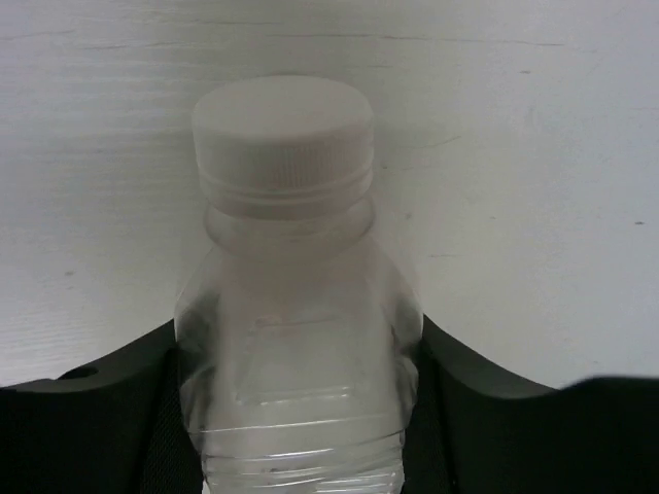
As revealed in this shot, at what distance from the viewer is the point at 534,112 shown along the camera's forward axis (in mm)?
154

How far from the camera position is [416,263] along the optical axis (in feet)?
0.649

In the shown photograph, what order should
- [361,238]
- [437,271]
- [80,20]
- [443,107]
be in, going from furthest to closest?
[437,271]
[361,238]
[443,107]
[80,20]

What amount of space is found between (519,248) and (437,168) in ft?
0.242

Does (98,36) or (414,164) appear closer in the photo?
(98,36)

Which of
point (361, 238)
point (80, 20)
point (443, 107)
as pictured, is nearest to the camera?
point (80, 20)

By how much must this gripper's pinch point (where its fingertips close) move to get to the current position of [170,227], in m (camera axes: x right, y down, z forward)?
(-0.057, -0.027, 0.010)

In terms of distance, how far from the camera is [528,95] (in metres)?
0.149

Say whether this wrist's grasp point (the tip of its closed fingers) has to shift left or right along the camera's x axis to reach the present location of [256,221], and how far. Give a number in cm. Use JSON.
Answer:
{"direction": "left", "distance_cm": 2.1}

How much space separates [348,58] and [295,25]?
2.0cm

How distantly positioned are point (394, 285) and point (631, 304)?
173mm

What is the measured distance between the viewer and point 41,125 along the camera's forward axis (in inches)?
4.99

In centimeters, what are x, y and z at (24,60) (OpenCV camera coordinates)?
(-8.8, -5.6, 11.5)

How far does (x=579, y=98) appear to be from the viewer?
0.503 ft

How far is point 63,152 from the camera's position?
13.3 cm

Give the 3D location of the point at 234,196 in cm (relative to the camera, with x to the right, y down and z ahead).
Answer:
(-3.4, -2.0, 14.5)

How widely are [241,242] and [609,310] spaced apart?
240mm

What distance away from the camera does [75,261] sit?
163mm

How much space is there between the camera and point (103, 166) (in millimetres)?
139

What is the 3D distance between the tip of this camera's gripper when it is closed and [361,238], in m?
0.038

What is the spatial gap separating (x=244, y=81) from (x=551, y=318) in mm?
229

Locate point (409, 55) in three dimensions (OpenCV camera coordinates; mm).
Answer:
(26, -65, 132)

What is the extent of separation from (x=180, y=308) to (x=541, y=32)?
0.182 metres

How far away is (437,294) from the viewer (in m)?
0.217

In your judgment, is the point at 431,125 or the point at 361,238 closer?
the point at 431,125

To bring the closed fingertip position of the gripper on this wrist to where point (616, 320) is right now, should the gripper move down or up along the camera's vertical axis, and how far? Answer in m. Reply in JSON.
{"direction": "down", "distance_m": 0.029}

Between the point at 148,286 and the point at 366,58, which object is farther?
the point at 148,286
